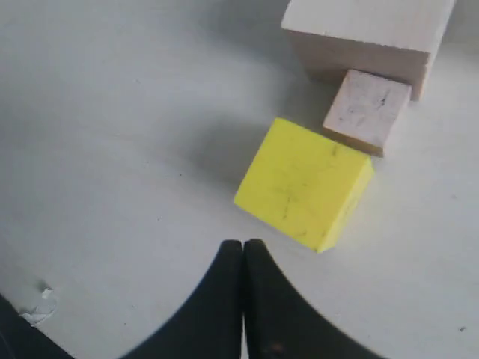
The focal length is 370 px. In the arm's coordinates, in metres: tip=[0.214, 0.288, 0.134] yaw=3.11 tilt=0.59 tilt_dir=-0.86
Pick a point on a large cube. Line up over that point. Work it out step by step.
Large cube: at (390, 39)
Where the gripper would land: (307, 237)
Offset right in the image ≈ 0.043 m
Offset up in the image ≈ 0.101 m
Image right, in the arm's axes = (cos(yaw), sin(yaw)) = (cos(3.11), sin(3.11)) = (-1.000, 0.032)
Image up, in the arm's axes = (-sin(yaw), cos(yaw)) = (-0.032, -1.000)
Move = offset right × image right + offset up × image up = 0.043 × (-1.000, 0.032) + 0.101 × (-0.032, -1.000) = (-0.046, -0.100) m
New position = tip + move = (0.214, 0.288) + (-0.046, -0.100) = (0.168, 0.188) m
Length of the move = √((-0.046)² + (-0.100)²) = 0.110 m
Already lined up (within 0.02 m)? 0.110 ≥ 0.02, so no
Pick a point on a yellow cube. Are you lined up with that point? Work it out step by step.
Yellow cube: at (304, 182)
Where the gripper would land: (307, 237)
Offset right in the image ≈ -0.002 m
Offset up in the image ≈ 0.030 m
Image right, in the arm's axes = (cos(yaw), sin(yaw)) = (cos(3.11), sin(3.11)) = (-1.000, 0.032)
Image up, in the arm's axes = (-sin(yaw), cos(yaw)) = (-0.032, -1.000)
Move = offset right × image right + offset up × image up = -0.002 × (-1.000, 0.032) + 0.030 × (-0.032, -1.000) = (0.001, -0.030) m
New position = tip + move = (0.214, 0.288) + (0.001, -0.030) = (0.215, 0.258) m
Length of the move = √(0.001² + (-0.030)²) = 0.030 m
Lined up (within 0.02 m)? 0.030 ≥ 0.02, so no
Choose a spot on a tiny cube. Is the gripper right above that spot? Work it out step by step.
Tiny cube: at (370, 101)
Where the gripper would land: (307, 237)
Offset right in the image ≈ 0.031 m
Offset up in the image ≈ 0.081 m
Image right, in the arm's axes = (cos(yaw), sin(yaw)) = (cos(3.11), sin(3.11)) = (-1.000, 0.032)
Image up, in the arm's axes = (-sin(yaw), cos(yaw)) = (-0.032, -1.000)
Move = offset right × image right + offset up × image up = 0.031 × (-1.000, 0.032) + 0.081 × (-0.032, -1.000) = (-0.034, -0.080) m
New position = tip + move = (0.214, 0.288) + (-0.034, -0.080) = (0.180, 0.208) m
Length of the move = √((-0.034)² + (-0.080)²) = 0.087 m
Lined up (within 0.02 m)? 0.087 ≥ 0.02, so no
